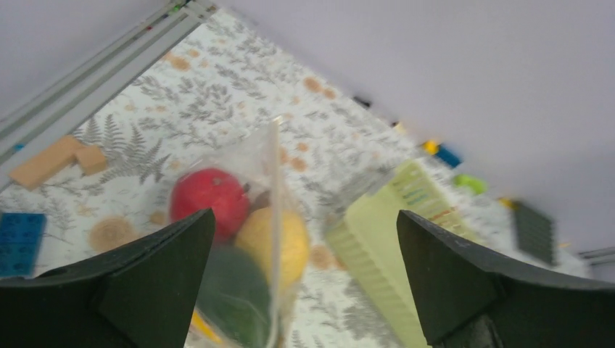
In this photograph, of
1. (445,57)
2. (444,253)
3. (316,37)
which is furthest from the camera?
(316,37)

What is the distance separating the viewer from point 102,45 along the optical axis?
1.639 ft

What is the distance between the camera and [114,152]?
0.413 meters

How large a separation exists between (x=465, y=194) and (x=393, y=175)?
308mm

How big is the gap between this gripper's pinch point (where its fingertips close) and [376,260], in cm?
30.8

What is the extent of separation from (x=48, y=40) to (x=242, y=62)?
28.6 centimetres

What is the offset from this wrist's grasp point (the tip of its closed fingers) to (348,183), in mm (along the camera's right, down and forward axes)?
(75, -7, 425)

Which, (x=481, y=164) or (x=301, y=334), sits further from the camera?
(x=481, y=164)

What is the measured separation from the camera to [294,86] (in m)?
0.623

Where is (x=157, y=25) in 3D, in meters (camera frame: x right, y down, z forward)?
(-0.278, -0.278, 0.564)

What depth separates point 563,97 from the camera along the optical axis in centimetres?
56.2

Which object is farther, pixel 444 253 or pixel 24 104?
pixel 24 104

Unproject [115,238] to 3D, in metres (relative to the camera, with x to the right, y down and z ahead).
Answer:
(-0.231, 0.073, 0.369)

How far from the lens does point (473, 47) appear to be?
548 millimetres

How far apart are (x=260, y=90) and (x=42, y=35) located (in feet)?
1.021

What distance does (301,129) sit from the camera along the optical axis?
58.1cm

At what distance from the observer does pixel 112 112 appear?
1.429 ft

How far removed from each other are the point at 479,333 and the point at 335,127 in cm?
56.3

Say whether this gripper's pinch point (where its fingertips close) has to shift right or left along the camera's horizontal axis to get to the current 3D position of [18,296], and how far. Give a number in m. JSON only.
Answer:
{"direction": "left", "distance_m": 0.045}

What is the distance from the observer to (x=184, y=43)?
547 millimetres

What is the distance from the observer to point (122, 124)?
0.434 meters

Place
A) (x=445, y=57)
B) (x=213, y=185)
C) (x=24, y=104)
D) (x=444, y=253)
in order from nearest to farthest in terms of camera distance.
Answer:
(x=444, y=253)
(x=213, y=185)
(x=24, y=104)
(x=445, y=57)

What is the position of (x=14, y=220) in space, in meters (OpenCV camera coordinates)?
(-0.305, 0.045, 0.320)

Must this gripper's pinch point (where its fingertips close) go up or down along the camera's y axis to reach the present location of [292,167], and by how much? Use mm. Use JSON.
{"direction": "up", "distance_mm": 35}

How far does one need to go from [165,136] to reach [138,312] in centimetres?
41.6

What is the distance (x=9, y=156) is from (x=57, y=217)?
0.099 m

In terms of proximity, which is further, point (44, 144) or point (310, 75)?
point (310, 75)
